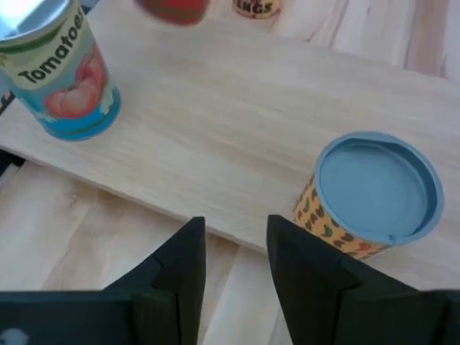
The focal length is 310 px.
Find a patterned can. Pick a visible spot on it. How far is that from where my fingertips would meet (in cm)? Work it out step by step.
Where the fingertips would meet: at (235, 230), depth: about 11.0 cm
Patterned can: at (369, 206), depth: about 16.3 cm
Ahead = object depth - fingertip depth = 16.3 - 11.0 = 5.3 cm
Right of the fingertips: about 7.6 cm
Down from the fingertips: about -0.3 cm
Total distance = sqrt(ahead^2 + right^2 + down^2) = sqrt(5.3^2 + 7.6^2 + (-0.3)^2) = 9.3 cm
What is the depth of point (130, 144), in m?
0.244
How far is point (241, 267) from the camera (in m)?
0.243
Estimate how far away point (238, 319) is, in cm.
22.7
